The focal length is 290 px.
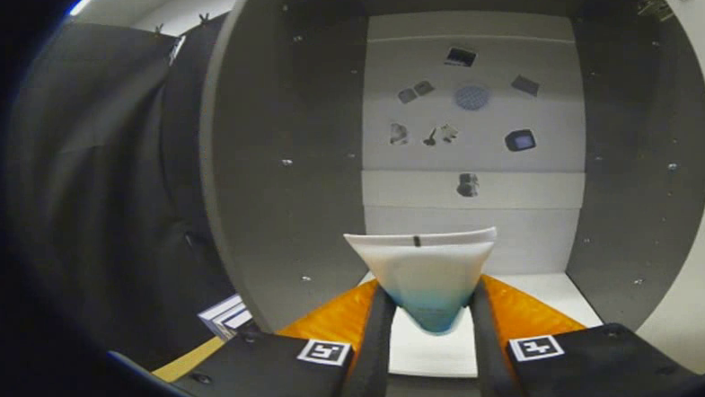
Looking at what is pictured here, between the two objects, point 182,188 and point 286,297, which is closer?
point 286,297

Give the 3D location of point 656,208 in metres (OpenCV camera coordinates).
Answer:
(0.290, 0.020, 0.172)

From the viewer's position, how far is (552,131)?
0.360 metres

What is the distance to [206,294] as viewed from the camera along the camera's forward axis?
0.937 m

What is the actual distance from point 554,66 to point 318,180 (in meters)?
0.407

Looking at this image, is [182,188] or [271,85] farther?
[182,188]

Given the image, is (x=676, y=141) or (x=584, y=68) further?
(x=584, y=68)

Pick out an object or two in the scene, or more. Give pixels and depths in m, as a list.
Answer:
- pale back panel (471, 140): 0.415 m

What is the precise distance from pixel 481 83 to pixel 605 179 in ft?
0.823

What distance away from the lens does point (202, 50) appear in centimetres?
88.8

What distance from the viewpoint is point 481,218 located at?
0.436 m

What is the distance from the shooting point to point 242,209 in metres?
0.243

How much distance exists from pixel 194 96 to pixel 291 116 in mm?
836

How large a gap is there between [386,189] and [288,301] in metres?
0.267

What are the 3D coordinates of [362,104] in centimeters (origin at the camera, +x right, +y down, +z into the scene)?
(1.1, -17.8, 47.0)

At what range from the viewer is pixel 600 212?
11.67 inches

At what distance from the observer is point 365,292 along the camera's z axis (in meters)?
0.127

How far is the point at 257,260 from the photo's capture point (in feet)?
0.849
